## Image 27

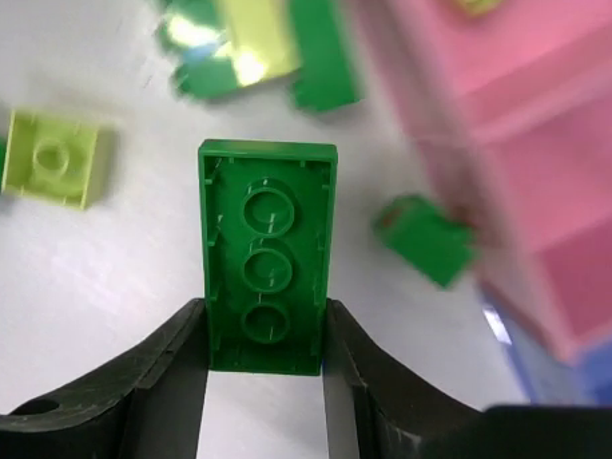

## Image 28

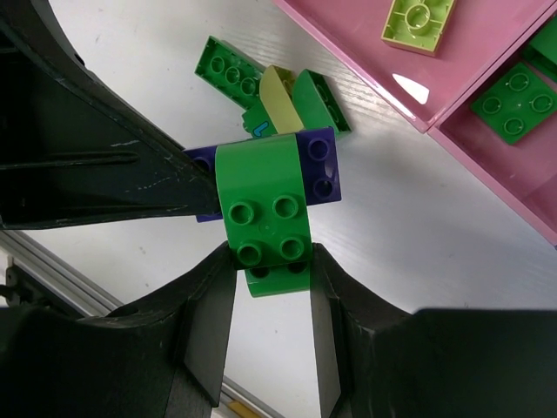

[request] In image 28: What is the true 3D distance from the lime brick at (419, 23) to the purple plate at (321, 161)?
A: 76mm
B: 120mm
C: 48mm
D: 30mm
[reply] B
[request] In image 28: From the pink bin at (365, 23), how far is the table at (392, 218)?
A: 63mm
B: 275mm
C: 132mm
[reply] C
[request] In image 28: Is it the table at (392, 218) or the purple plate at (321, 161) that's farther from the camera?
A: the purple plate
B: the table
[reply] B
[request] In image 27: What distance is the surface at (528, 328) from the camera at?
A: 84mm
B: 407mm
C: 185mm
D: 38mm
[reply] C
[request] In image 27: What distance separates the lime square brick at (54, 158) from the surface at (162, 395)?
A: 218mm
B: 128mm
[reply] B
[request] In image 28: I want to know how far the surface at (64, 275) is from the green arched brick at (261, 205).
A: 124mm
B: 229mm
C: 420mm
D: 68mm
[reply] C
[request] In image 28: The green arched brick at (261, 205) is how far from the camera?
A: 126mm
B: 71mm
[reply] A
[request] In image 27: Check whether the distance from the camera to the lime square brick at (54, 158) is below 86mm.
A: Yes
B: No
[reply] B
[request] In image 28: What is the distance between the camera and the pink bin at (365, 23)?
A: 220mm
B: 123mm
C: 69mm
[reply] A
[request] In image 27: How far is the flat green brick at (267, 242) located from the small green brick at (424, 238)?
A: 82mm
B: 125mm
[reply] A
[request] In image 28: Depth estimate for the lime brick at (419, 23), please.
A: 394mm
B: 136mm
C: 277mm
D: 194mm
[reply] D
